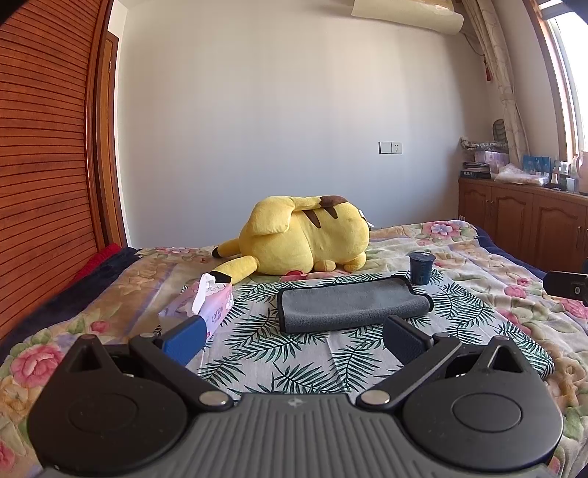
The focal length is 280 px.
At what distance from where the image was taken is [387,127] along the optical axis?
1558mm

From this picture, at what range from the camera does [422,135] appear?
1578 millimetres

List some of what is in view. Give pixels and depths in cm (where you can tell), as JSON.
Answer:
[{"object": "yellow plush toy", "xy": [305, 235], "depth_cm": 73.5}, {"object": "grey towel", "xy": [351, 303], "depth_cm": 50.8}, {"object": "dark blue cup", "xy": [421, 268], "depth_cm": 56.7}, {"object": "palm-leaf cloth", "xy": [294, 353], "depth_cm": 38.5}, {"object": "wooden wardrobe", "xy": [44, 166]}, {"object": "pink tissue box", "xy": [204, 305], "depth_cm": 42.9}]

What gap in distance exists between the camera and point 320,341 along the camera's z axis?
1.344 ft

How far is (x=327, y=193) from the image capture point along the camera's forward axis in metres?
1.67

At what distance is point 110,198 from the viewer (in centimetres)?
144.1

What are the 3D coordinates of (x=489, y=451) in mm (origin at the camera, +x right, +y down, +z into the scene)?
(40, 41, 34)

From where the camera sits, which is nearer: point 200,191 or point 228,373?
point 228,373

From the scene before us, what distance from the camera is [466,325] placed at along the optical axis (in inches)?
15.79

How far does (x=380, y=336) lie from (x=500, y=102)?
2040 millimetres

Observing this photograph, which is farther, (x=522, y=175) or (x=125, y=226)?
(x=125, y=226)

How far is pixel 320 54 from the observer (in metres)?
1.40

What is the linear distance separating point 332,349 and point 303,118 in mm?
1493

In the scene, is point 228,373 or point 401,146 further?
point 401,146

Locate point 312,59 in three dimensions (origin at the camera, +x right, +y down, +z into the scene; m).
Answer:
(0.099, -1.236, 1.403)

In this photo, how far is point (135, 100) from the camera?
1.39 metres

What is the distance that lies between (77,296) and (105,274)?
147mm

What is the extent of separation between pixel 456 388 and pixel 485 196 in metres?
1.82
